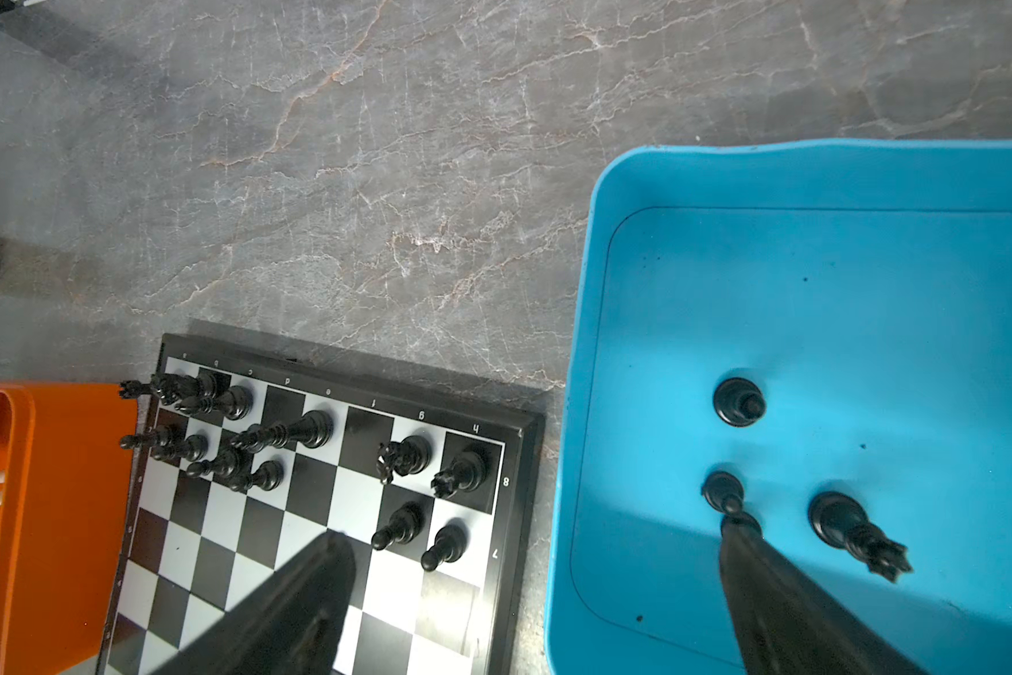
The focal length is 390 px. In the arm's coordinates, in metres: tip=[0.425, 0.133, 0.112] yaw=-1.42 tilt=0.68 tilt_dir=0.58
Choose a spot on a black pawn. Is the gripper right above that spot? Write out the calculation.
Black pawn: at (449, 547)
Spot straight below the gripper: (574, 495)
Offset right in the image ≈ -0.066 m
Offset up in the image ≈ -0.033 m
Image right, in the arm's axes = (cos(yaw), sin(yaw)) = (cos(-1.42), sin(-1.42)) = (0.150, -0.989)
Image up, in the arm's axes = (-sin(yaw), cos(yaw)) = (0.989, 0.150)
Move = offset right * image right + offset up * image up = -0.066 * (0.150, -0.989) + (-0.033) * (0.989, 0.150) = (-0.043, 0.060) m
Target = tip + move = (0.425, 0.133) + (-0.043, 0.060) = (0.382, 0.193) m
Distance to move = sqrt((-0.043)^2 + 0.060^2) = 0.074 m
Lined up (within 0.02 m)? 0.074 >= 0.02, so no
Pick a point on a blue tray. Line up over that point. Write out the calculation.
Blue tray: at (877, 276)
Spot straight below the gripper: (574, 495)
Offset right in the image ≈ 0.120 m
Offset up in the image ≈ 0.078 m
Image right, in the arm's axes = (cos(yaw), sin(yaw)) = (cos(-1.42), sin(-1.42)) = (0.150, -0.989)
Image up, in the arm's axes = (-sin(yaw), cos(yaw)) = (0.989, 0.150)
Move = offset right * image right + offset up * image up = 0.120 * (0.150, -0.989) + 0.078 * (0.989, 0.150) = (0.095, -0.107) m
Target = tip + move = (0.425, 0.133) + (0.095, -0.107) = (0.520, 0.026) m
Distance to move = sqrt(0.095^2 + (-0.107)^2) = 0.143 m
Lined up to begin with (within 0.02 m)? 0.143 >= 0.02, so no
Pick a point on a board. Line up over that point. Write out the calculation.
Board: at (208, 542)
Spot straight below the gripper: (574, 495)
Offset right in the image ≈ -0.239 m
Offset up in the image ≈ -0.051 m
Image right, in the arm's axes = (cos(yaw), sin(yaw)) = (cos(-1.42), sin(-1.42)) = (0.150, -0.989)
Image up, in the arm's axes = (-sin(yaw), cos(yaw)) = (0.989, 0.150)
Move = offset right * image right + offset up * image up = -0.239 * (0.150, -0.989) + (-0.051) * (0.989, 0.150) = (-0.086, 0.229) m
Target = tip + move = (0.425, 0.133) + (-0.086, 0.229) = (0.339, 0.362) m
Distance to move = sqrt((-0.086)^2 + 0.229^2) = 0.245 m
Lined up to begin with (within 0.02 m)? 0.245 >= 0.02, so no
